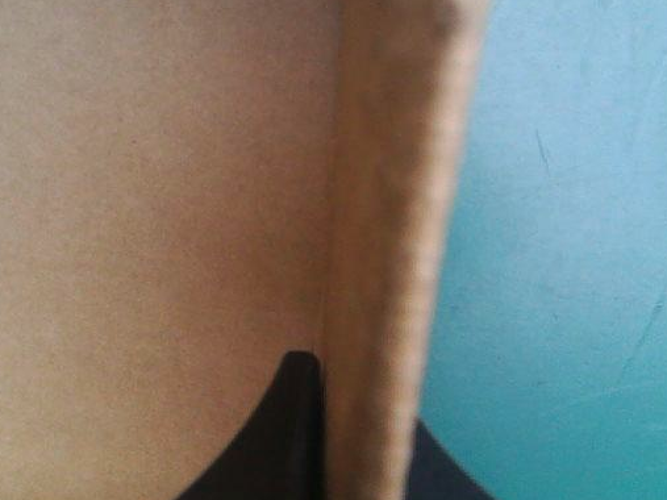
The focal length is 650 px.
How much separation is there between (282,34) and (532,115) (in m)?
0.065

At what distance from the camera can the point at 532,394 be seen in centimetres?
18.4

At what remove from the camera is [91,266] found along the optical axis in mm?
172

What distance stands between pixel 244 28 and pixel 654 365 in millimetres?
141

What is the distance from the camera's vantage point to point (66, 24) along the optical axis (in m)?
0.155

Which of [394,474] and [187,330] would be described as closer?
[394,474]

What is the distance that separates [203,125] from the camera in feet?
0.525

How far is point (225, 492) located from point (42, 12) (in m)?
0.129

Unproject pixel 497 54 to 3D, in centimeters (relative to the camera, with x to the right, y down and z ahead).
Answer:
(4.0, -4.8, 15.9)

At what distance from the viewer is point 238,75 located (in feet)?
0.516

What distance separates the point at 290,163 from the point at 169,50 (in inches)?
1.58

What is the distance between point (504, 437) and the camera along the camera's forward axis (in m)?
0.187

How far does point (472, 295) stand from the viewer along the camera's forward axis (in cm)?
17.6

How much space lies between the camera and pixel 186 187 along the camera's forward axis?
6.44 inches

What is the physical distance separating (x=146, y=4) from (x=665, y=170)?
0.136 metres

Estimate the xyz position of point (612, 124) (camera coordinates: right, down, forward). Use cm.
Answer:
(7.0, -3.2, 16.5)

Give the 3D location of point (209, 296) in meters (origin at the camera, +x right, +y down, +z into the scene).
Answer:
(-0.033, 0.012, 0.172)

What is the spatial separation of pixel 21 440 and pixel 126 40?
115 millimetres

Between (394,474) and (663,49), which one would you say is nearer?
(394,474)

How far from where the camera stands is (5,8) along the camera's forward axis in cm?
15.4

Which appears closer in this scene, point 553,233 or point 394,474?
point 394,474
